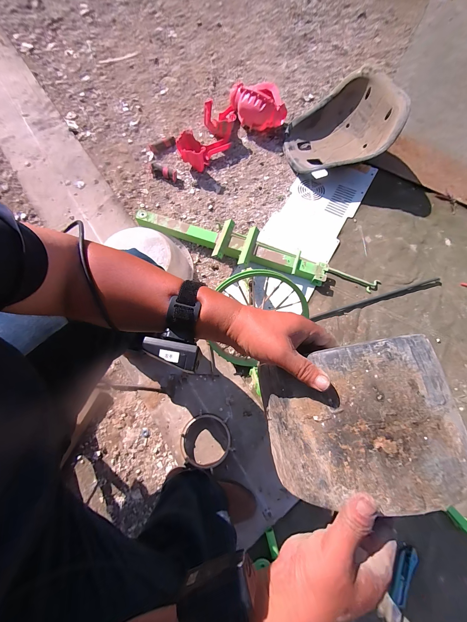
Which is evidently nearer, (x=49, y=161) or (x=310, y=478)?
(x=310, y=478)

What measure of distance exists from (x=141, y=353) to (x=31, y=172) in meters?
0.947

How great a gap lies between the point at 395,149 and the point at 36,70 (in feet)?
5.858

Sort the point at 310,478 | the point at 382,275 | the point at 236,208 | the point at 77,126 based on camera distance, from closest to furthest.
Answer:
the point at 310,478 → the point at 382,275 → the point at 236,208 → the point at 77,126

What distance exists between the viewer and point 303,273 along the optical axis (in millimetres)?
843

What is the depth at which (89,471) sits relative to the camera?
27.03 inches

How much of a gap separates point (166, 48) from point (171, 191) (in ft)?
2.952

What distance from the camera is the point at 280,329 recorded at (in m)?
0.266

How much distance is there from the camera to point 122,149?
3.491 ft

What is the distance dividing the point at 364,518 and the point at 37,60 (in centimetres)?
213.4

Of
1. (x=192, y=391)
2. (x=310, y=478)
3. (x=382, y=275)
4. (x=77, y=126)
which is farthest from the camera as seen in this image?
(x=77, y=126)

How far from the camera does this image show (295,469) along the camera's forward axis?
28.2 cm

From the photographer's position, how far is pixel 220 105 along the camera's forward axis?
108.0cm

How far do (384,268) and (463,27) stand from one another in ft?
5.042

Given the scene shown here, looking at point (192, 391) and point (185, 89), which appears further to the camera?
point (185, 89)

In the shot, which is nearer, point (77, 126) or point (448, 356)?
point (448, 356)

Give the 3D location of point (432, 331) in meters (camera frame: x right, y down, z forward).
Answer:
(0.709, 0.072, 0.831)

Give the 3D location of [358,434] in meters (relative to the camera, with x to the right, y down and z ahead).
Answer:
(0.129, 0.129, 0.242)

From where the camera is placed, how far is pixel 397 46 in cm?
121.7

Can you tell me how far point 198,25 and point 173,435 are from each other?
1972 mm

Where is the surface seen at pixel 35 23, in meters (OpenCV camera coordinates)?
(-1.104, -1.603, 1.297)

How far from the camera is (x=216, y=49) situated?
1193 mm

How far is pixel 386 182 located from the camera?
3.243 feet
